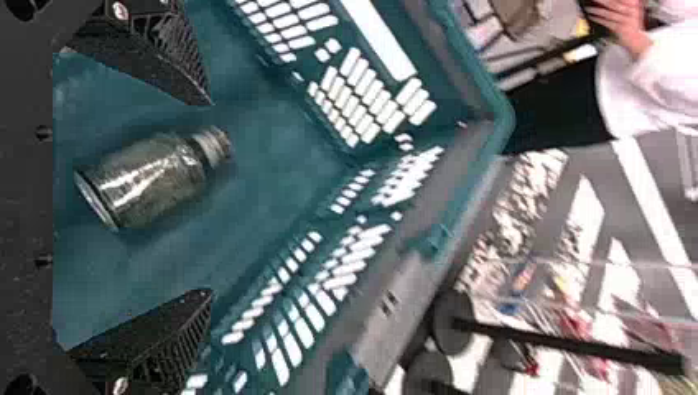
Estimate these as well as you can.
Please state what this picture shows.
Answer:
The picture shows a gripper's two dark jaws on either side of a clear jar or bottle lying in a teal plastic crate with slotted walls.
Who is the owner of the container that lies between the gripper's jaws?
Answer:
The photo does not show who owns it.
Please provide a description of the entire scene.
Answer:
A clear jar or bottle lies on its side in a teal crate with slotted walls, with a gripper's dark, ridged jaws on either side of it. Outside the crate, the background is blurred and cluttered, with a grey surface, bright white streaks and various small colourful items. Part of a person wearing white is visible in the upper right corner.
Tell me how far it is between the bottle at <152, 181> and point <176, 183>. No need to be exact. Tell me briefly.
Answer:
Straight-line distance, the bottle at <152, 181> to point <176, 183>: 2 centimeters.
